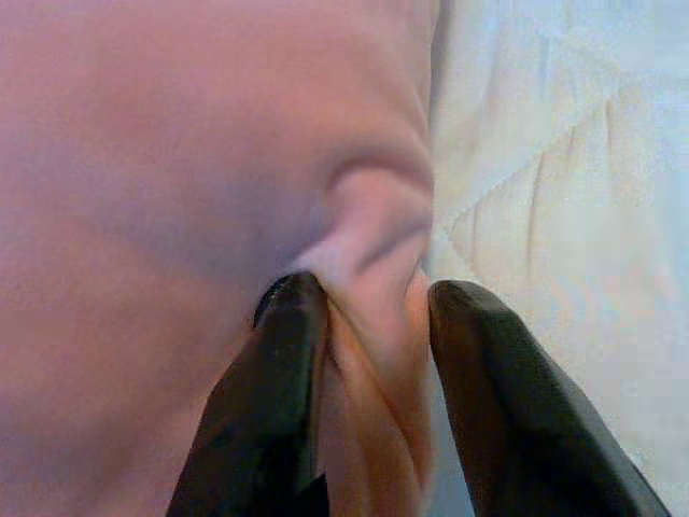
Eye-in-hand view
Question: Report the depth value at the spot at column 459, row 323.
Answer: 8.1 cm

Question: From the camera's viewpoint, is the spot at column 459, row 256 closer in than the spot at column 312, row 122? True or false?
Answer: false

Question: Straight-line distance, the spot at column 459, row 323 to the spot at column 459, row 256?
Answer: 6.3 cm

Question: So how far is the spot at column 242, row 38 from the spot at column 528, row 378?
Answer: 7.9 cm

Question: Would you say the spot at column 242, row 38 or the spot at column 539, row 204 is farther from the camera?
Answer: the spot at column 539, row 204

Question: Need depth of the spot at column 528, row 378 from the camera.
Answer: 6.4 cm

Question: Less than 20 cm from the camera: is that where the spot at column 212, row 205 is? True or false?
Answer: true

